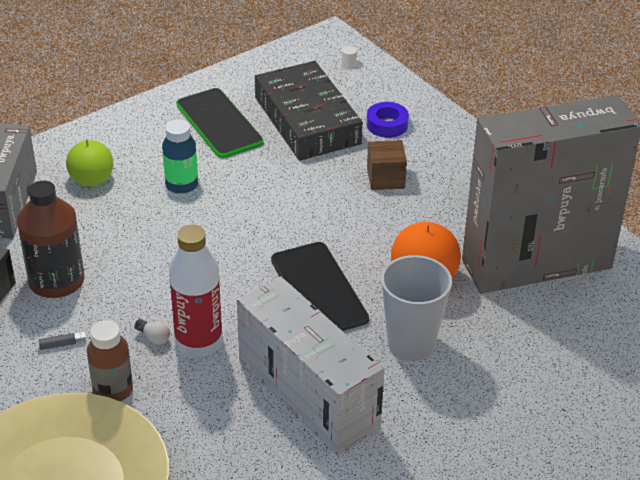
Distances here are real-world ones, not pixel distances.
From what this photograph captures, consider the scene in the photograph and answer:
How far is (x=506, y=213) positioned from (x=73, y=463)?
0.550 m

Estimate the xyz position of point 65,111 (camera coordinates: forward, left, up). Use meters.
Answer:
(2.973, 0.558, 0.282)

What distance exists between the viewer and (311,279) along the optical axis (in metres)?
1.615

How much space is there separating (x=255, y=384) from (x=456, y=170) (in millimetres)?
456

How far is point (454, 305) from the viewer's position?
159.7 cm

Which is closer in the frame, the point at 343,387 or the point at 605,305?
the point at 343,387

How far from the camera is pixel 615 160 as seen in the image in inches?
60.08

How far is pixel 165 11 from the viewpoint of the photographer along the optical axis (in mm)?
3279

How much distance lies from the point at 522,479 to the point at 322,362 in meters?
0.241

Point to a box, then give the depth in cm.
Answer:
(310, 365), 139.3 cm

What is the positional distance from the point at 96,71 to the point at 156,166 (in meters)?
1.365

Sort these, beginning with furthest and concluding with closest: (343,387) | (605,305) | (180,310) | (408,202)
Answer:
(408,202) > (605,305) > (180,310) > (343,387)

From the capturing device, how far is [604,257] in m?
1.629

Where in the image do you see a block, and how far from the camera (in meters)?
[386,165], 1.728 meters

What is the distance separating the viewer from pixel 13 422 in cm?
143.6

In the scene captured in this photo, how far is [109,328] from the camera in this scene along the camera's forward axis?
143.6cm

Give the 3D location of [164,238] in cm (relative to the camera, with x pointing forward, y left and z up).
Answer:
(168.0, 19.3, 0.2)

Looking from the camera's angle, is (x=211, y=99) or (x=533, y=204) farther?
(x=211, y=99)

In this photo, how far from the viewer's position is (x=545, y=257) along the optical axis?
1.600 m
